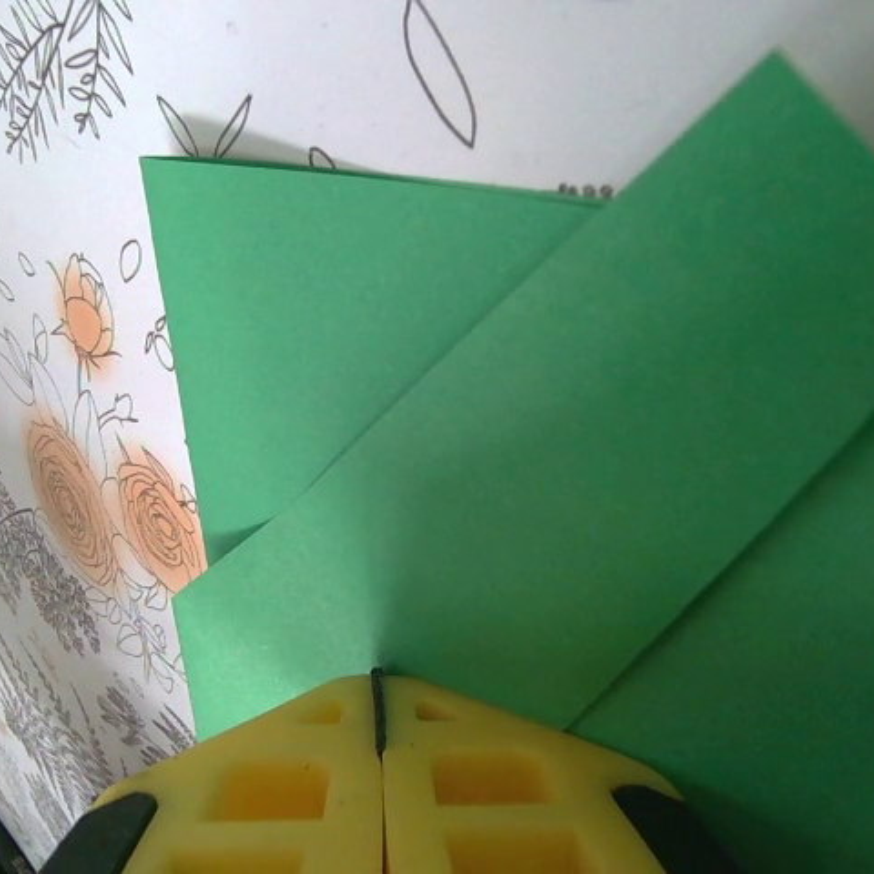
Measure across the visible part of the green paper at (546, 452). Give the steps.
Actual span: about 2.9 cm
Opposite edges: (452, 350), (685, 605)
Apparent span = sqrt((685 - 452)^2 + (605 - 350)^2) = 345 px
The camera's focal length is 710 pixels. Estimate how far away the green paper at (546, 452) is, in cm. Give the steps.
Depth = focal length * actual span / apparent span = 710 * 2.9 / 345 = 6.0 cm
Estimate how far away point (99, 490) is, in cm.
14.2
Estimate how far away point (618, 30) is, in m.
0.047
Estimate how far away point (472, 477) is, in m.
0.068
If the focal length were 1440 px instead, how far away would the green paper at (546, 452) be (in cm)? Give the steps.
Depth = focal length * actual span / apparent span = 1440 * 2.9 / 345 = 12.1 cm
